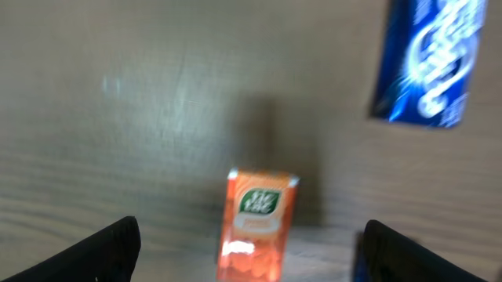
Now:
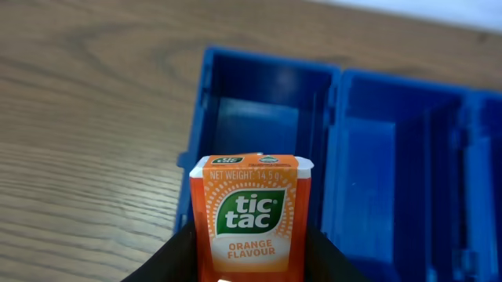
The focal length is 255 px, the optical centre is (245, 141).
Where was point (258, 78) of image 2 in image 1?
out of view
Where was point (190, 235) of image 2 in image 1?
on the gripper
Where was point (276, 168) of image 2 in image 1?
moved
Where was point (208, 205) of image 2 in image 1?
moved
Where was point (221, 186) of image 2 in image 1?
moved
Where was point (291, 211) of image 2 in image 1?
moved
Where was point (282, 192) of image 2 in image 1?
moved
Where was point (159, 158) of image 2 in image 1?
out of view
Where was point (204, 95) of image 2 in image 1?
out of view
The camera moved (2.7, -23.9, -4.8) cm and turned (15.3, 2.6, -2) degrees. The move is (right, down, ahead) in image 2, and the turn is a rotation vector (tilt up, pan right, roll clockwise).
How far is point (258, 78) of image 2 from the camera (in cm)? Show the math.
In image 1: out of view, so can't triangulate
Depth ≈ 20.6 cm
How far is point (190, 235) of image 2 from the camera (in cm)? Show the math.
In image 1: it moves with the camera, so can't triangulate
Depth ≈ 8.1 cm
